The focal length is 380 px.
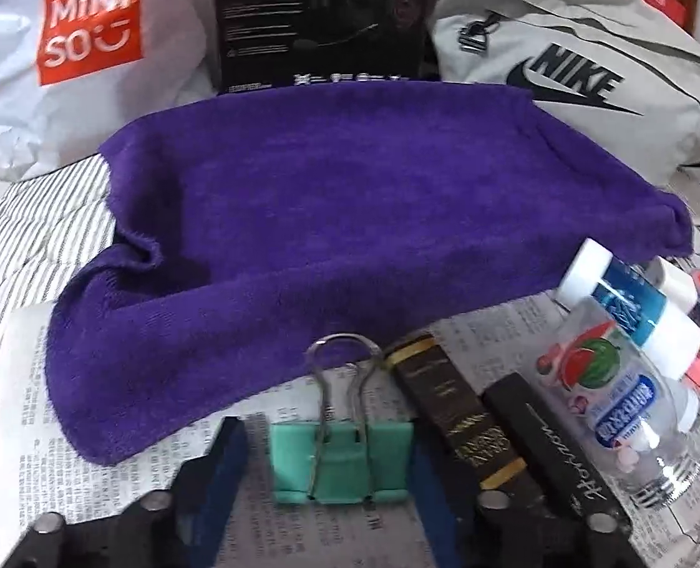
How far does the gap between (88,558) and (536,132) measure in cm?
38.5

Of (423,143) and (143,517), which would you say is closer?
(143,517)

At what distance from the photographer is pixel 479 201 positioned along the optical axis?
221 millimetres

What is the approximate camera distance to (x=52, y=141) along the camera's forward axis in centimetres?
23.7

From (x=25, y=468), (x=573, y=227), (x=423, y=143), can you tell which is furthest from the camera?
(x=423, y=143)

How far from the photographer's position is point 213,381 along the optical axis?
0.119 metres

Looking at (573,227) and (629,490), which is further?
(573,227)

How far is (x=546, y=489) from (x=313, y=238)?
5.82 inches

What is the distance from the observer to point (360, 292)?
0.128 meters

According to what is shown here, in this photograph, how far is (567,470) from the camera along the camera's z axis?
102 mm

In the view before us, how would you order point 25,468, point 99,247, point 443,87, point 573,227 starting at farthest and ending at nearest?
point 443,87 → point 99,247 → point 573,227 → point 25,468

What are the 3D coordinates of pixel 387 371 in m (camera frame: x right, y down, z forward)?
(0.014, 0.032, 0.140)

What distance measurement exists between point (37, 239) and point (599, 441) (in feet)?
1.060

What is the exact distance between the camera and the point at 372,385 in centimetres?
13.6

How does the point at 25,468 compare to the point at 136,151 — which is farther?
the point at 136,151

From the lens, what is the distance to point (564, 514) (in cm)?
9.4

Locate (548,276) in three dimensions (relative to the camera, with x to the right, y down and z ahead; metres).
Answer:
(0.095, -0.006, 0.167)

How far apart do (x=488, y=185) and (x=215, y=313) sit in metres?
0.198

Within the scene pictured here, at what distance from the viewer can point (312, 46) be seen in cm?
32.6

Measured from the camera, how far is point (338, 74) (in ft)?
1.167

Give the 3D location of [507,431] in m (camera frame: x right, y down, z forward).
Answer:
(0.055, 0.049, 0.116)

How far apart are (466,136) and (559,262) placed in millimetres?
173

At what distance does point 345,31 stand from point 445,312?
316mm
